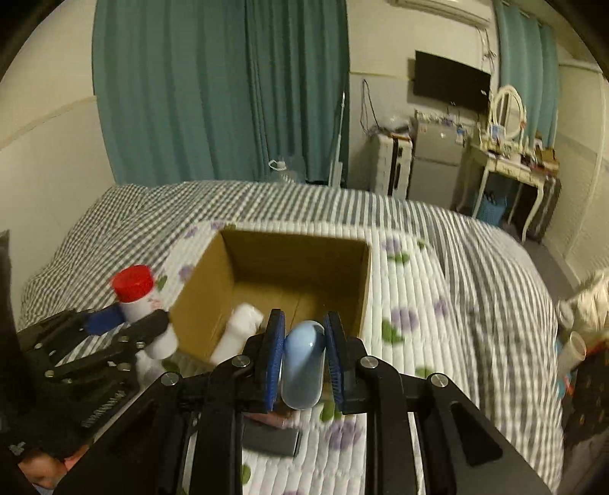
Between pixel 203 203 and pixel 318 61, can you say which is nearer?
pixel 203 203

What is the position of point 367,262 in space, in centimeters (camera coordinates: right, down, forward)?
(7.5, 0.8, 27.1)

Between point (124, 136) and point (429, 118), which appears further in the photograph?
point (429, 118)

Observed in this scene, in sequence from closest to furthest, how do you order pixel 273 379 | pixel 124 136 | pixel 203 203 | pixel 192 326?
pixel 273 379 < pixel 192 326 < pixel 203 203 < pixel 124 136

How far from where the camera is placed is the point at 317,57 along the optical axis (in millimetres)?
1556

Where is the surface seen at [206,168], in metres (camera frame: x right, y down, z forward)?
(-0.688, -0.609, 1.466)

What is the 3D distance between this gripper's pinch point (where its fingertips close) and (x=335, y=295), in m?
0.245

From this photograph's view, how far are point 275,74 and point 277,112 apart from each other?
39.8 centimetres

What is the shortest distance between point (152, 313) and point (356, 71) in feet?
7.283

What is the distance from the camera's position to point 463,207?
1867mm

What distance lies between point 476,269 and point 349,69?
6.623 feet

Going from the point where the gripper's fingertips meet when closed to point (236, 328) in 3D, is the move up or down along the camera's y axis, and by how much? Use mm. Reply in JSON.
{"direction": "down", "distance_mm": 63}

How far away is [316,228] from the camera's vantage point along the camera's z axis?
1.572ft

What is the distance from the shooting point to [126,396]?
3.10 inches

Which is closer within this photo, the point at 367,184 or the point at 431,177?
the point at 431,177

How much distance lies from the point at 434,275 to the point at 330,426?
304mm

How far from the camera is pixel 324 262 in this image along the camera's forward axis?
339mm

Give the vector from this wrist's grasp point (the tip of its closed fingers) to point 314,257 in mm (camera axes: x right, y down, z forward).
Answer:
(14, -33, 209)

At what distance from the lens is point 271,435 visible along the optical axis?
0.213 metres

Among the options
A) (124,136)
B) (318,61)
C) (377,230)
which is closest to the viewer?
(377,230)

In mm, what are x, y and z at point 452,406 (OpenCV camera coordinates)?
(44, 45, 49)

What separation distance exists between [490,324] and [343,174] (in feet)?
6.857

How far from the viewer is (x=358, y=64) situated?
1491mm

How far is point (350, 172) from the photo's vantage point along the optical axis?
212.8 cm

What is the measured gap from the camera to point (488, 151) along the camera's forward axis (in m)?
1.304

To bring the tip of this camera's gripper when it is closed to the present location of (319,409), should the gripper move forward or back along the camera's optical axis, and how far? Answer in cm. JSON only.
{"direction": "forward", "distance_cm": 12.9}

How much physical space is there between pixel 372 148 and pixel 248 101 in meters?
1.249
